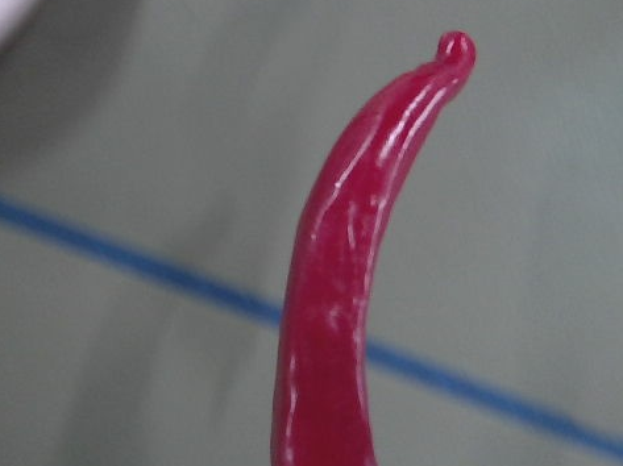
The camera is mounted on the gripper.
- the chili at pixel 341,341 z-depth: 13 cm
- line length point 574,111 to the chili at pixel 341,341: 22 cm
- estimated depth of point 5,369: 26 cm
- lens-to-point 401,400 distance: 28 cm
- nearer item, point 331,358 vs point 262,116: point 331,358
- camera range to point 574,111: 30 cm
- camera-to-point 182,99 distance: 28 cm
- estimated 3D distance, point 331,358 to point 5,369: 19 cm
